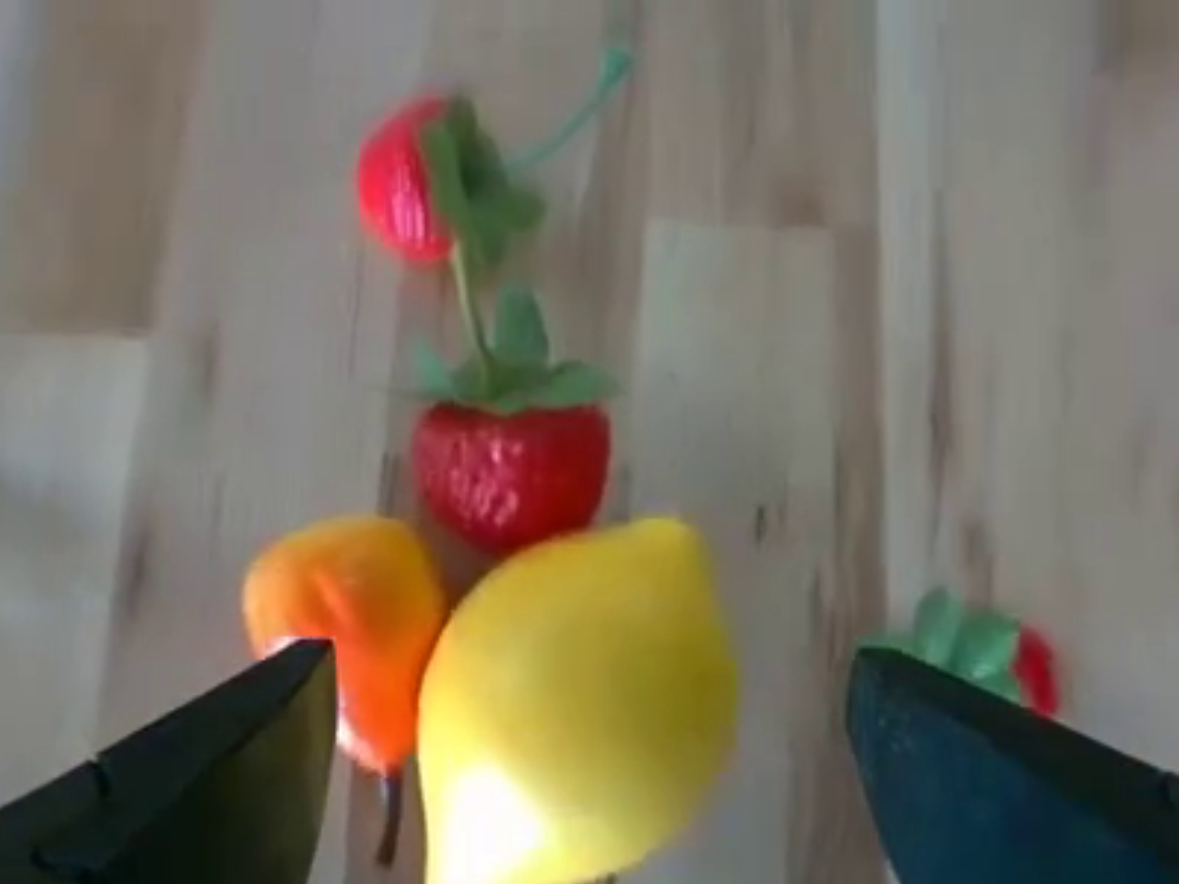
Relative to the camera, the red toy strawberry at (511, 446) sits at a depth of 140mm.
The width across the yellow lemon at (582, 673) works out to 45mm.
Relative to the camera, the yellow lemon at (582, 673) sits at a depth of 124mm.
